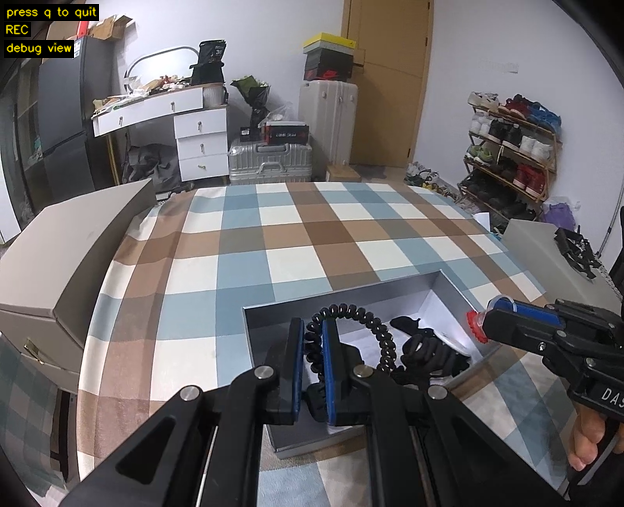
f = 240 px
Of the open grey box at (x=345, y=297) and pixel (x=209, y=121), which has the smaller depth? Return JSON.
{"result": "open grey box at (x=345, y=297)"}
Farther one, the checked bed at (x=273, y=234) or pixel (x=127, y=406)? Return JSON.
{"result": "checked bed at (x=273, y=234)"}
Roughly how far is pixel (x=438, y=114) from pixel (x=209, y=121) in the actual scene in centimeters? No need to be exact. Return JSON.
{"result_cm": 191}
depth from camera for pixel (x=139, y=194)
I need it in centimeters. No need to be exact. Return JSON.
{"result_cm": 35}
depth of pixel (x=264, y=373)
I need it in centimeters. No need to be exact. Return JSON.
{"result_cm": 8}
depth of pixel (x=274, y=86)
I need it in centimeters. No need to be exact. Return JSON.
{"result_cm": 144}
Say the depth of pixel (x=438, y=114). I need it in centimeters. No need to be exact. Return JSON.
{"result_cm": 165}
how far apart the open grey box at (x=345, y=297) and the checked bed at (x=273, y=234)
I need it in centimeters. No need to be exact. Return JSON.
{"result_cm": 19}
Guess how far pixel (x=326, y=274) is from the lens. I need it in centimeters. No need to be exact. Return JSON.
{"result_cm": 29}
